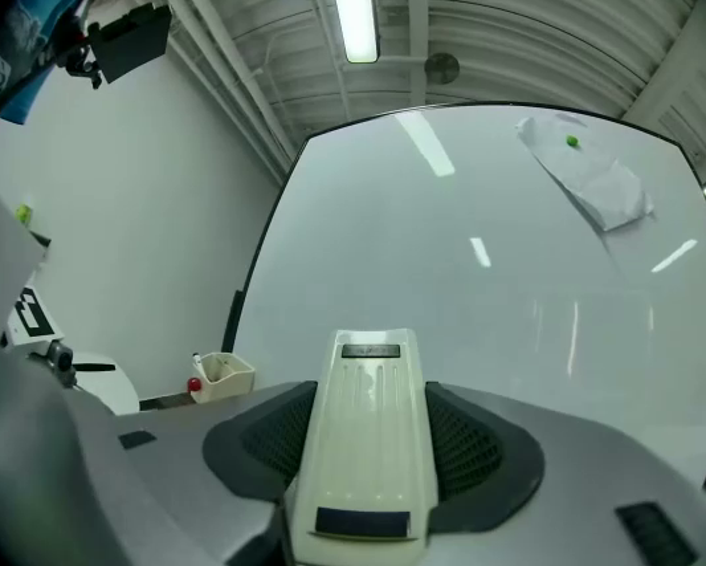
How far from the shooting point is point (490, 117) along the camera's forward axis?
1.033 feet

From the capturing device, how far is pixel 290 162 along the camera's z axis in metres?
1.891

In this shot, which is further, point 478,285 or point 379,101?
point 379,101

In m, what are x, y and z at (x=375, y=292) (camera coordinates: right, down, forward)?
(0.037, 0.015, 0.327)

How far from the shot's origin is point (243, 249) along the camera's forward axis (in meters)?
2.028

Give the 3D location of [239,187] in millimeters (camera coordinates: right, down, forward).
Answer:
(-1149, -943, 1775)

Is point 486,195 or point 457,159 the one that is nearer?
point 486,195

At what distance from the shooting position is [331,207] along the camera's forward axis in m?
0.439

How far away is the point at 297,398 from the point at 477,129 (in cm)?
53.9

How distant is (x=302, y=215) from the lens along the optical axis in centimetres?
48.1

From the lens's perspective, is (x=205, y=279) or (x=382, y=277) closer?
(x=382, y=277)

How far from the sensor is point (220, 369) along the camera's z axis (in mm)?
413

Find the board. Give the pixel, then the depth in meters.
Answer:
(502, 301), 0.231 meters

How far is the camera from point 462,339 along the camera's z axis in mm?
243

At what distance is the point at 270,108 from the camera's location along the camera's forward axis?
1315 millimetres

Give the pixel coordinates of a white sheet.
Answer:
(591, 183)

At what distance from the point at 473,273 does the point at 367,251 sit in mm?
183

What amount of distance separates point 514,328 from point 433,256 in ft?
0.516

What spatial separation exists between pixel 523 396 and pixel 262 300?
20.65 inches
